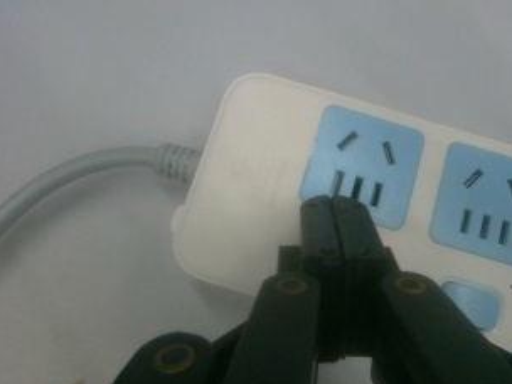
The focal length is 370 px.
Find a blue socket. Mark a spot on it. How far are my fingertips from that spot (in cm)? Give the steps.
Where the fingertips would meet: at (326, 223), depth ≈ 11.2 cm
Blue socket: at (362, 165), depth ≈ 11.8 cm
Forward = object depth - fingertip depth = 11.8 - 11.2 = 0.6 cm
Right of the fingertips ≈ 1.2 cm
Down from the fingertips ≈ -1.8 cm
Distance = √(forward² + right² + down²) = √(0.6² + 1.2² + (-1.8)²) = 2.2 cm
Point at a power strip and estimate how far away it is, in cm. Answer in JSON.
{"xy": [480, 194], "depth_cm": 11.7}
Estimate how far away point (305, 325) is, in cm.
6.0
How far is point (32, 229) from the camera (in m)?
0.140
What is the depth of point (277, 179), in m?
0.117
